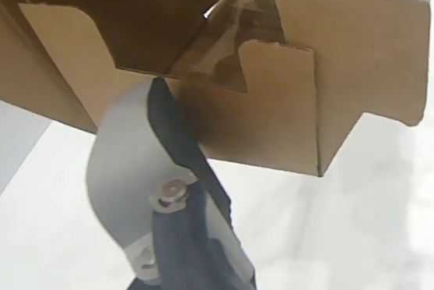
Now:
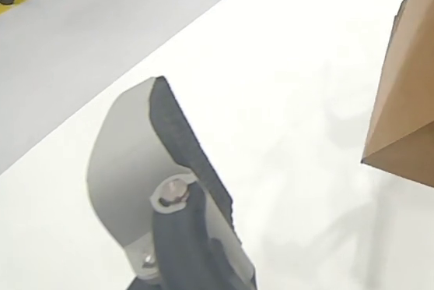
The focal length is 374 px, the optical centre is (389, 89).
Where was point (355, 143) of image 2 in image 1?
hidden
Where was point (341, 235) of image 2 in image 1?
[302, 230]
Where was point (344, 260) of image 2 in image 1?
[310, 257]
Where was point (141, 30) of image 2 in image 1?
hidden
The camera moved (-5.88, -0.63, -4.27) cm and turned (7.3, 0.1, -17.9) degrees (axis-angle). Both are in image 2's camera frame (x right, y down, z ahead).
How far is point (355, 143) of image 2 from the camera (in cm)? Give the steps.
Same point in image 1: hidden, so can't triangulate
Estimated depth ≈ 37.5 cm
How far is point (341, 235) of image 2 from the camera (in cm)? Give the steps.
Same point in image 1: (302, 230)
Lens distortion: small
Without the rotation = (302, 230) rotated by (-7.3, -0.1, 17.9) degrees = (248, 250)
Parallax in x = 248 - 341 = -93 px
Pixels from centre = 248 - 389 = -141 px
Depth = (focal length * move right - pixels from centre * move ahead) / parallax = (374 * (-5.88) - (-141) * (-4.27)) / (-93) = (-2199.12 - 602.07) / (-93) = -2801.19 / (-93) = 30.1 cm
